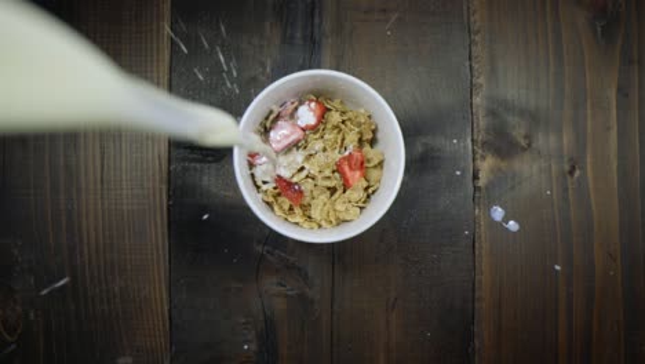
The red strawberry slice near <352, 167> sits 60.8cm from the camera.
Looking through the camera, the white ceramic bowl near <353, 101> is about 61.7cm away.
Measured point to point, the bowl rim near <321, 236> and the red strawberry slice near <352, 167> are 6.1cm apart.
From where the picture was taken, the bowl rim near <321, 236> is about 59.4cm away.
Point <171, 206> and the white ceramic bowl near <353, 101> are 18.5cm apart.
